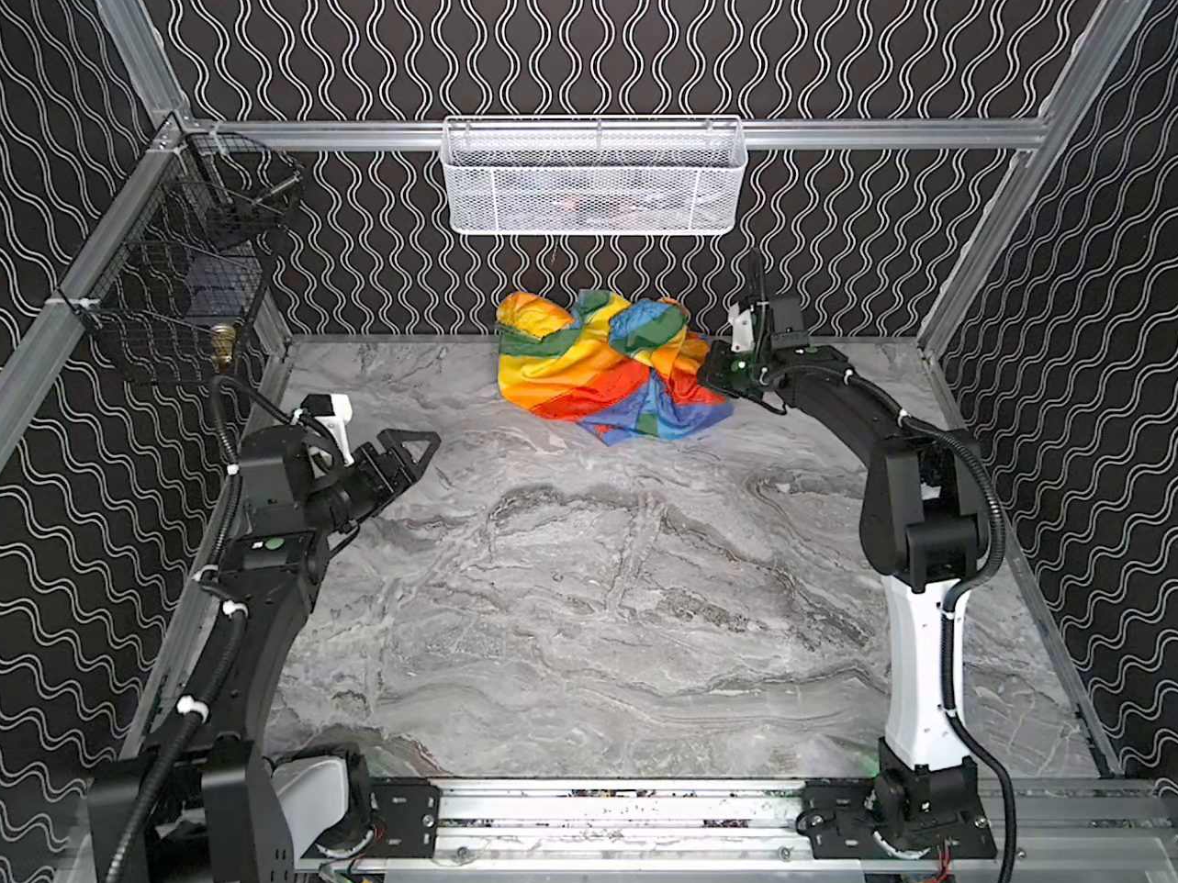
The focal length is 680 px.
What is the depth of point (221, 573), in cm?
57.8
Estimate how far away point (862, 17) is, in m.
0.854
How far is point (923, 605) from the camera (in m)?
0.619
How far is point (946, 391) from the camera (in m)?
1.209
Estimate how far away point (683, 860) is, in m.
0.745
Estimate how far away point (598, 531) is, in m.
0.989
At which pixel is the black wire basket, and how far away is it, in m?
(172, 299), 0.945 m
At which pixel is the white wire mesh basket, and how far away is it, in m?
(589, 179), 0.616 m
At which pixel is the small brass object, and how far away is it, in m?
(223, 334), 0.825 m
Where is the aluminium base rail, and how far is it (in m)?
(513, 825), 0.768 m
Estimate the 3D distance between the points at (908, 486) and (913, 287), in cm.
69.5
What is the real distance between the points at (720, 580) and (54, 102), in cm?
96.1
